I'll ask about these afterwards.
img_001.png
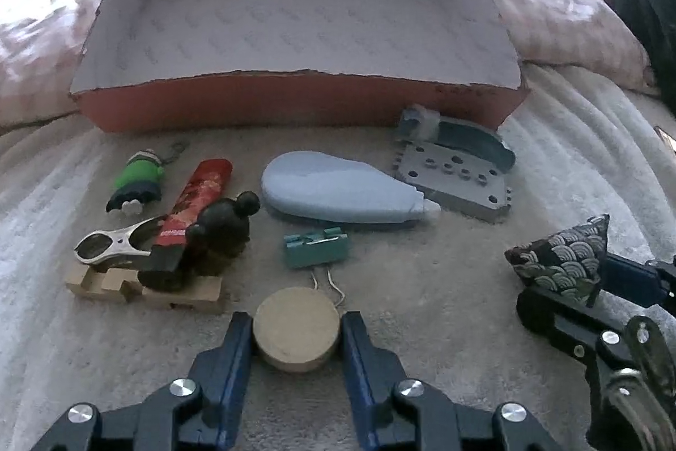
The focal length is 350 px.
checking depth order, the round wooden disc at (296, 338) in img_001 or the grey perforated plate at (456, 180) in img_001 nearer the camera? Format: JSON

{"value": "round wooden disc"}

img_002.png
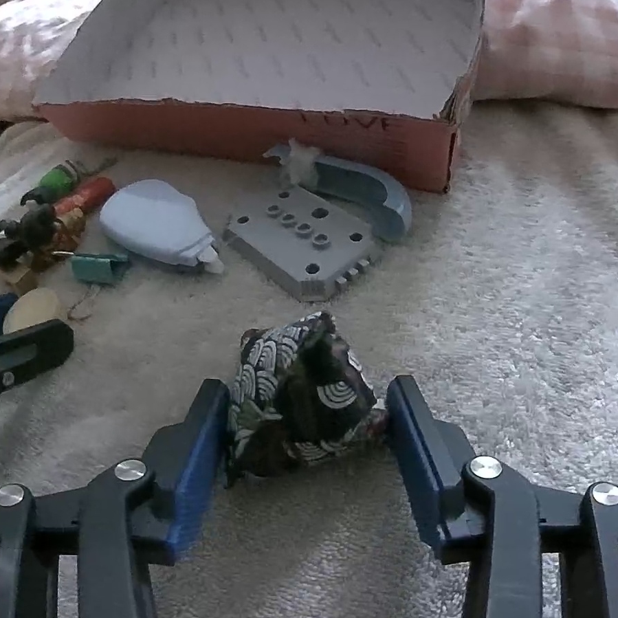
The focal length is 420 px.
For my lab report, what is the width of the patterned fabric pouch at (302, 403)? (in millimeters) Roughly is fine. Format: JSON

{"value_mm": 35}

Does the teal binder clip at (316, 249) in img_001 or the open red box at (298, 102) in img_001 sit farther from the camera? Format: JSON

{"value": "open red box"}

